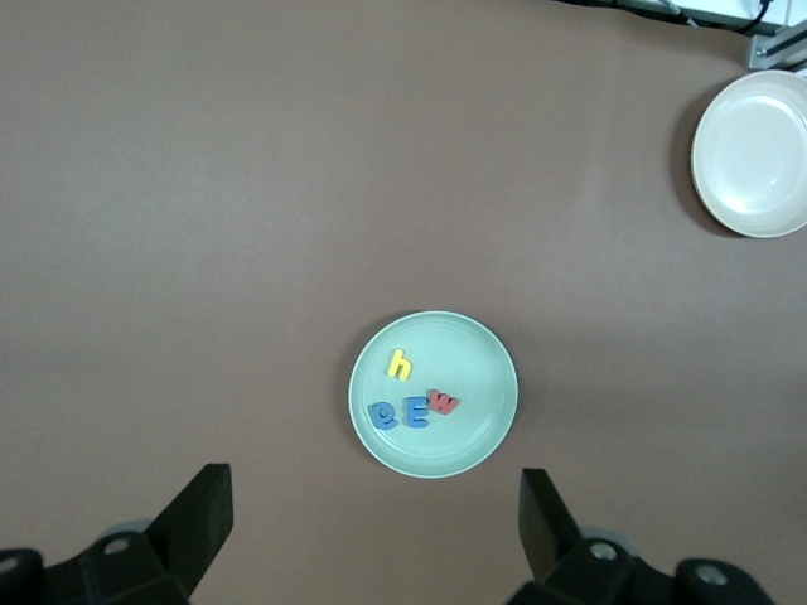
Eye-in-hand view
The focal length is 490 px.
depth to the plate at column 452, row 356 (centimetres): 58.9
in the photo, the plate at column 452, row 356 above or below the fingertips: above
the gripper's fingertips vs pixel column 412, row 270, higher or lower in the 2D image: lower
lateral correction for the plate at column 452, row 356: right
